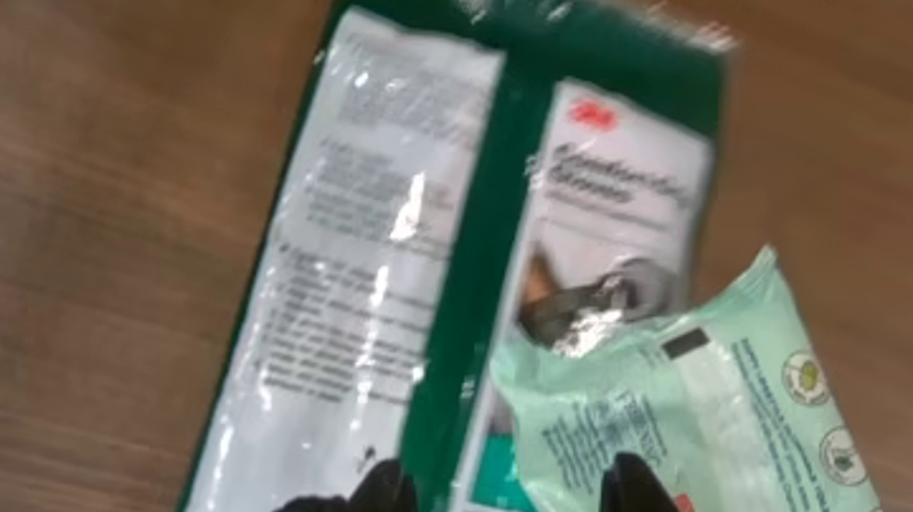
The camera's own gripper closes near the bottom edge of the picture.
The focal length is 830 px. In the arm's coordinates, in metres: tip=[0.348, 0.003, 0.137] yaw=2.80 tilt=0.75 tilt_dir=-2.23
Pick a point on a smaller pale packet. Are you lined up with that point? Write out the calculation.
Smaller pale packet: pixel (713, 399)
Where the gripper would land if lowered straight down: (363, 455)
Gap right in the picture ≈ 0.067 m
Gap up in the picture ≈ 0.015 m
Picture right, in the arm's axes = (cos(yaw), sin(yaw)) = (cos(2.80), sin(2.80)) = (-0.942, 0.335)
Picture up, in the arm's axes = (-sin(yaw), cos(yaw)) = (-0.335, -0.942)
Move = gap right × picture right + gap up × picture up = 0.067 × (-0.942, 0.335) + 0.015 × (-0.335, -0.942) = (-0.068, 0.008) m
Target = tip + move = (0.348, 0.003) + (-0.068, 0.008) = (0.280, 0.011) m
Length of the move = √((-0.068)² + 0.008²) = 0.068 m
Lined up (within 0.02 m)? 0.068 ≥ 0.02, so no
